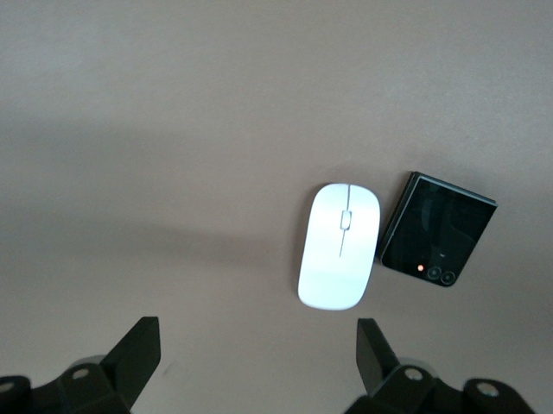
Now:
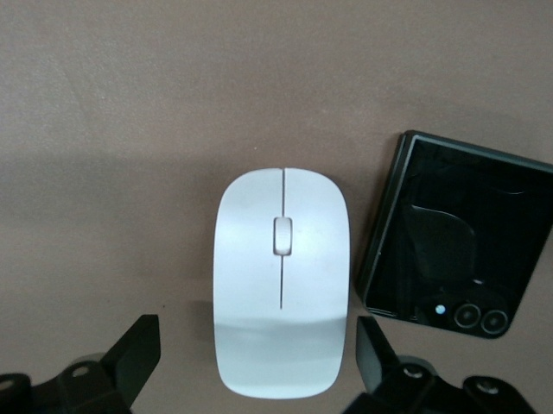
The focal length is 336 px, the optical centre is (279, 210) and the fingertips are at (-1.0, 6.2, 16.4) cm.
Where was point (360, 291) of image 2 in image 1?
[379, 254]
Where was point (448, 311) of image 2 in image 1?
[424, 269]
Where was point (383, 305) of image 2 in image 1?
[391, 263]
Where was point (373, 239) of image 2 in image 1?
[390, 226]
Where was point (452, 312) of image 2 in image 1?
[426, 270]
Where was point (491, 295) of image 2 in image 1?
[448, 263]
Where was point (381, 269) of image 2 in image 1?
[392, 243]
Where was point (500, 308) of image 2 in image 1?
[452, 270]
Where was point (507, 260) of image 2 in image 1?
[459, 246]
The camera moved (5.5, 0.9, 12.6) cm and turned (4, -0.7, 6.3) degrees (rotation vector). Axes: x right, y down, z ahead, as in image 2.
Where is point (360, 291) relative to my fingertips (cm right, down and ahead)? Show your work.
Same point in image 1: (379, 254)
Lens distortion: small
Without the rotation = (379, 254) rotated by (-4, 0.7, -6.3) degrees = (390, 267)
Shift in x = 390 − 360 = 30 px
Pixels from centre = 390 − 279 = 111 px
Depth = (focal length × move right − pixels from centre × move ahead) ÷ shift = (336 × 5.5 − 111 × 12.6) ÷ 30 = (1848 − 1398.6) ÷ 30 = 449.4 ÷ 30 = 15.0 cm
Right of the camera = (x − centre x) × depth ÷ focal length = (360 − 279) × 15.0 ÷ 336 = 3.6 cm
Down from the camera = (y − centre y) × depth ÷ focal length = (291 − 210) × 15.0 ÷ 336 = 3.6 cm
From the fingertips = (right, down, depth) − fingertips = (3.6, 3.6, 15.0) − (-1.0, 6.2, 16.4) = (4.6, -2.6, -1.4) cm
Is that point where the fingertips would close? no
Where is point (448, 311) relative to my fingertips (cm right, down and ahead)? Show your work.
Same point in image 1: (424, 269)
Lens distortion: small
Without the rotation = (424, 269) rotated by (-4, 0.7, -6.3) degrees = (438, 277)
Shift in y = 277 − 311 = -34 px
Pixels from centre = 277 − 210 = 67 px
Depth = (focal length × move down − pixels from centre × move ahead) ÷ shift = (336 × 0.9 − 67 × 12.6) ÷ (-34) = (302.4 − 844.2) ÷ (-34) = -541.8 ÷ (-34) = 15.9 cm
Right of the camera = (x − centre x) × depth ÷ focal length = (448 − 279) × 15.9 ÷ 336 = 8.0 cm
Down from the camera = (y − centre y) × depth ÷ focal length = (311 − 210) × 15.9 ÷ 336 = 4.8 cm
From the fingertips = (right, down, depth) − fingertips = (8.0, 4.8, 15.9) − (-1.0, 6.2, 16.4) = (9.0, -1.4, -0.5) cm
Is that point where the fingertips would close? no
